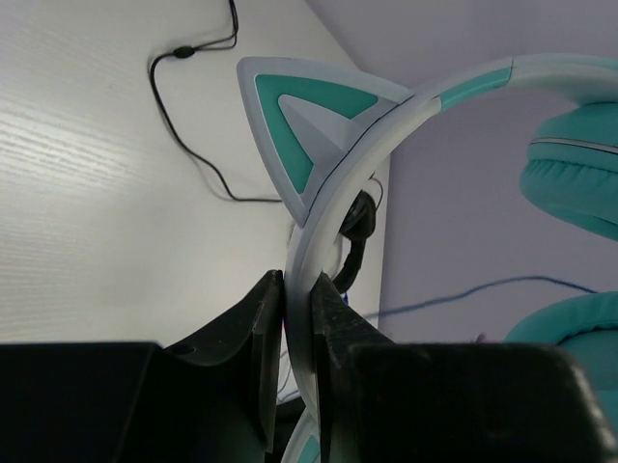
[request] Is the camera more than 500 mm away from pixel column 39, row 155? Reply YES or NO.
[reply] NO.
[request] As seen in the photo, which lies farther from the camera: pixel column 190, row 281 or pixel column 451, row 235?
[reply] Pixel column 451, row 235.
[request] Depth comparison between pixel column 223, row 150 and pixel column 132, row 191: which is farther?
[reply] Pixel column 223, row 150.
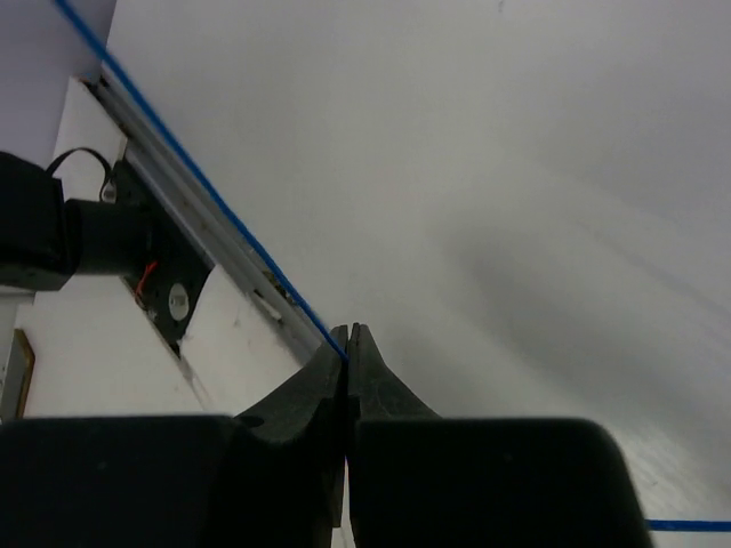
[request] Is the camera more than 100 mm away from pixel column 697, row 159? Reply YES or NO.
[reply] YES.
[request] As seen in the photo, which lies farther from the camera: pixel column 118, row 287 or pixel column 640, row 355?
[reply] Pixel column 118, row 287.
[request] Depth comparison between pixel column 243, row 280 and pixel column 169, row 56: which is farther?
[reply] Pixel column 169, row 56.
